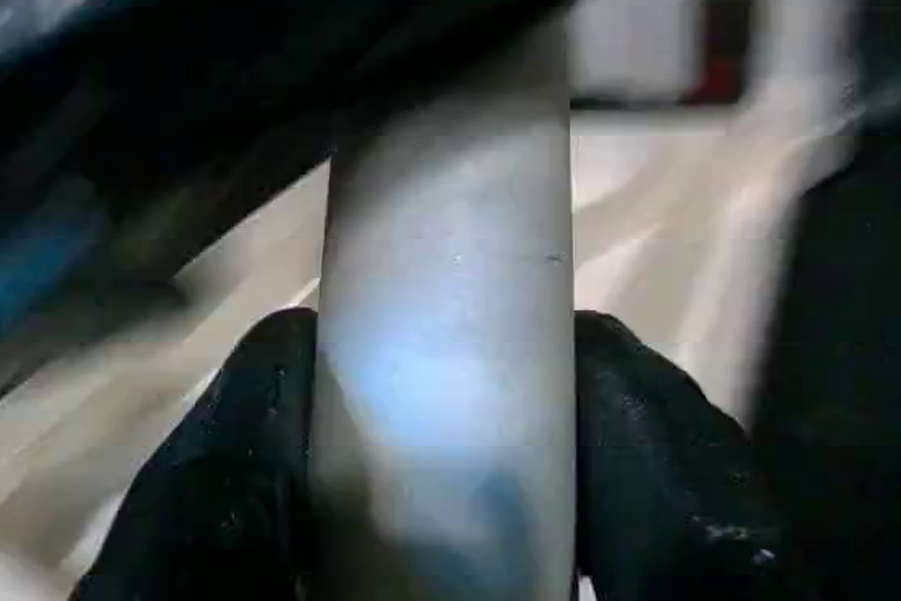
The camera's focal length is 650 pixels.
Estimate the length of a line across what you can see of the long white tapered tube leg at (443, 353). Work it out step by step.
Real span ≈ 3.5 cm
Edge pixels: (318, 353), (572, 353)
Apparent span = 572 − 318 = 254 px
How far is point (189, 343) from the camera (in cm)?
40.4
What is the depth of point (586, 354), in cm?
9.0
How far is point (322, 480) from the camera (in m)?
0.08
